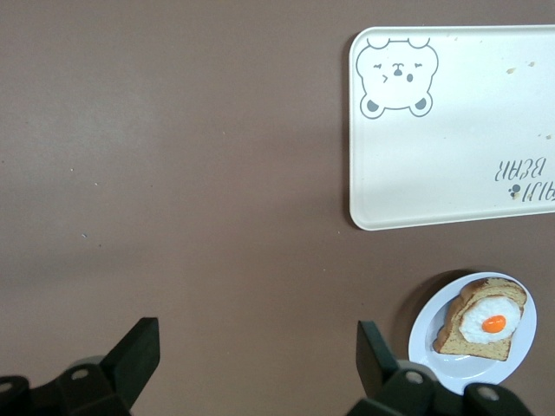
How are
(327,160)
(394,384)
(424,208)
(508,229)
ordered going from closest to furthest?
(394,384)
(327,160)
(424,208)
(508,229)

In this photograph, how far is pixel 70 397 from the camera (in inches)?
3.68

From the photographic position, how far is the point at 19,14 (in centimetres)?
37.1

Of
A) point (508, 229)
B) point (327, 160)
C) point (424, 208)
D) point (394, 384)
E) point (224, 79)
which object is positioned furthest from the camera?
point (508, 229)

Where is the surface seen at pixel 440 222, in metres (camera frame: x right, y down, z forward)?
(0.240, 0.016, 0.500)

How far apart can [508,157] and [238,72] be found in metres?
0.41

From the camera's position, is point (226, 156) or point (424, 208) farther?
point (424, 208)

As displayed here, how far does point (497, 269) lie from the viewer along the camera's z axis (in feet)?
1.79

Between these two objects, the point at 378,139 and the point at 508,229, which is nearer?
the point at 378,139

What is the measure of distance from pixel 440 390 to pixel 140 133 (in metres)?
0.41

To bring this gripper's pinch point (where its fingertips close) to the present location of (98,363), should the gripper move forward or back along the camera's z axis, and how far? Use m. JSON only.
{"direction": "back", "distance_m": 0.049}

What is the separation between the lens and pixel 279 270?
19.19 inches

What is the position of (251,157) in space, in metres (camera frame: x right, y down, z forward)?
(-0.037, -0.072, 0.444)

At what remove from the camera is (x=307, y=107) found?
440mm

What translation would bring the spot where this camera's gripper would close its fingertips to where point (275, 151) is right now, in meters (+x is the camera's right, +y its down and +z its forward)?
(0.004, -0.143, 0.283)

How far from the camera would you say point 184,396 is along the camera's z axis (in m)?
0.51

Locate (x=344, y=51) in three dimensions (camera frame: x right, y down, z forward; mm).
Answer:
(83, -207, 430)

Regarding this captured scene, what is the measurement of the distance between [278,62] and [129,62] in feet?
0.59

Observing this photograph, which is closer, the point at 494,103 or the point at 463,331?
the point at 494,103

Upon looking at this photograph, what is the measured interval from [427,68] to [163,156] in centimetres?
36.8

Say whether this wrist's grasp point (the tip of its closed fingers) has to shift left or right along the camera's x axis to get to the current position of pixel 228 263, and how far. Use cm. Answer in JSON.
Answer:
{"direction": "left", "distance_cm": 6.2}

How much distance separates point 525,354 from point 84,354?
68.6 cm

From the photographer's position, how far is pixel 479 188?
50.2 cm

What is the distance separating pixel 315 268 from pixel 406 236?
0.15 m

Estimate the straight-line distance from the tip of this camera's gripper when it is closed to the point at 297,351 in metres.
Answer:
0.39

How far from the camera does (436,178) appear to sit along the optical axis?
0.49 m

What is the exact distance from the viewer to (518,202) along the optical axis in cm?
51.7
